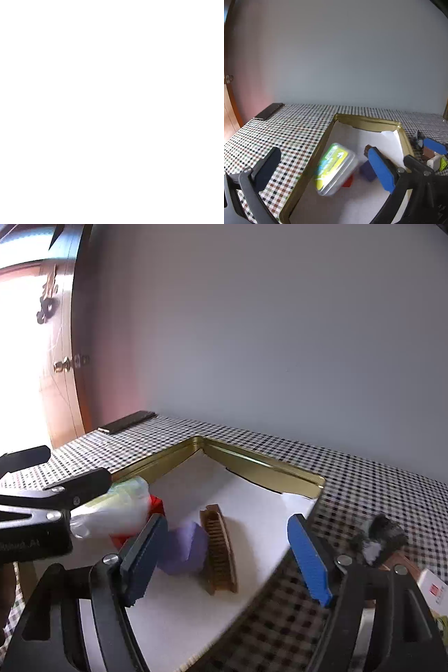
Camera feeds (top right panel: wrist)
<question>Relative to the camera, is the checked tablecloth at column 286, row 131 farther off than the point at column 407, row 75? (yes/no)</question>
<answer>no</answer>
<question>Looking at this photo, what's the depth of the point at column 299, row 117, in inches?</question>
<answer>14 in</answer>
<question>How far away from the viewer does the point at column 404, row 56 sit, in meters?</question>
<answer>0.35 m</answer>
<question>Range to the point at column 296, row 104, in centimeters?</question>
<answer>47 cm</answer>
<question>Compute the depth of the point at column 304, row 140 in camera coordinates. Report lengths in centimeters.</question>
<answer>26 cm</answer>
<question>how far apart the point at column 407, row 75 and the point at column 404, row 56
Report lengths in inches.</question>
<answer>4 in</answer>
